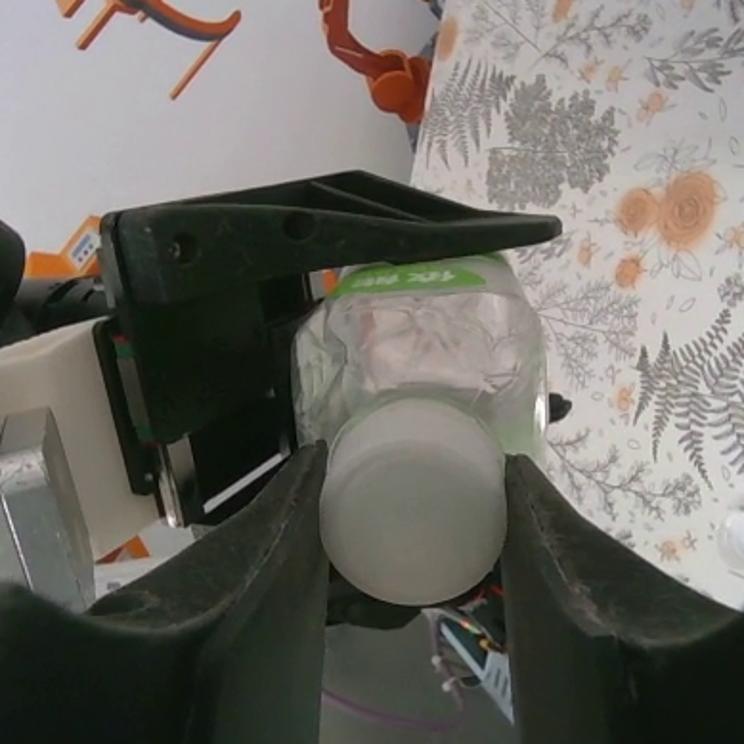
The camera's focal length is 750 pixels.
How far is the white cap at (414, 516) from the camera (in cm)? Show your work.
Physical span: about 3.5 cm
Opposite edges: (414, 398), (414, 605)
Span in pixels = 605 - 398 = 207 px
Distance from the camera = focal length * physical span / span in pixels = 750 * 3.5 / 207 = 12.7 cm
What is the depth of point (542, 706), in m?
0.093
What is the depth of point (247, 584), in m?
0.081
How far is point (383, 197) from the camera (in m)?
0.245
